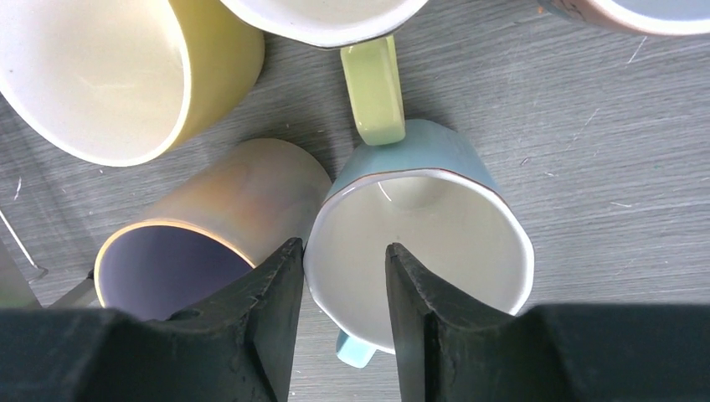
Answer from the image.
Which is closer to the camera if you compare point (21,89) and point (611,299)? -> point (21,89)
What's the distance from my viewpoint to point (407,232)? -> 8.4 inches
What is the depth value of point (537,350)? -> 1.5 inches
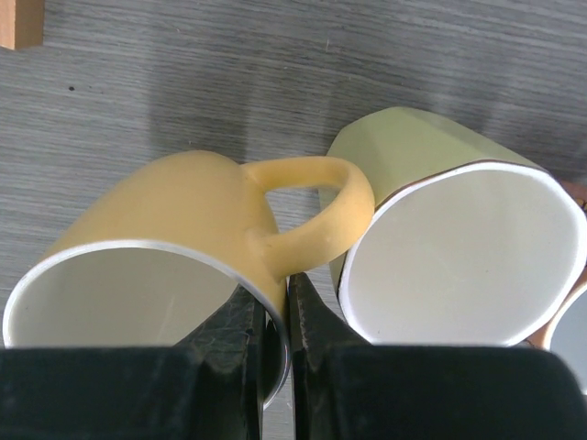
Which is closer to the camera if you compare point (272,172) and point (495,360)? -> point (495,360)
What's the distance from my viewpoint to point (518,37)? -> 8.1 inches
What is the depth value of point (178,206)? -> 4.4 inches
